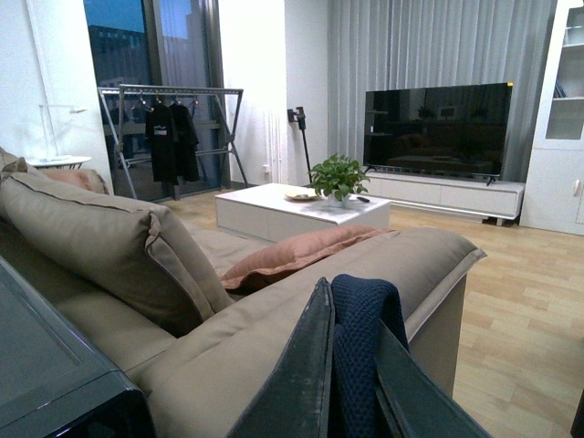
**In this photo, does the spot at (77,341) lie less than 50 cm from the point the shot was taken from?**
Yes.

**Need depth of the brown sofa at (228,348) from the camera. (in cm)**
Maybe 51.9 cm.

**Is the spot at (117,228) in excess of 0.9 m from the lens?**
No.

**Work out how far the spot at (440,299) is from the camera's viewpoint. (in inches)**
It's 31.2 in away.

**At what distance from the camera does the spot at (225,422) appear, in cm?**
Roughly 40.2 cm from the viewpoint.

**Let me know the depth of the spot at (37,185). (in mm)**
Estimated at 918 mm.

